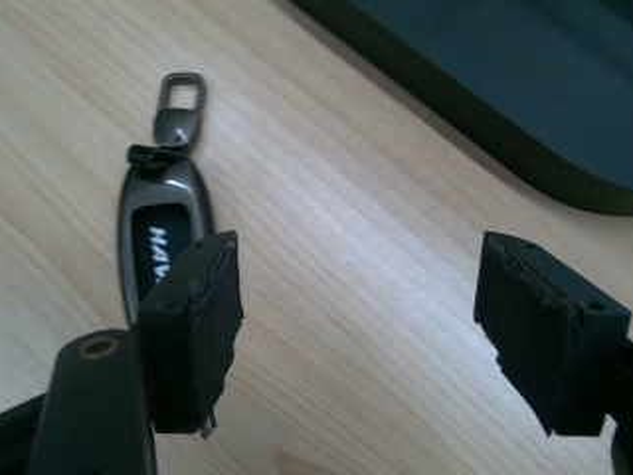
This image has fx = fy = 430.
1. Which is nearer in depth, the key @ column 161, row 232 or the spot at pixel column 473, row 137?
key @ column 161, row 232
2. Can you tell how far the spot at pixel column 396, row 414 is from the camera, in inches?
7.1
3. Is the spot at pixel column 171, row 24 set back farther from the camera than the spot at pixel column 438, row 379? Write 1 for yes and 0 for no.
1
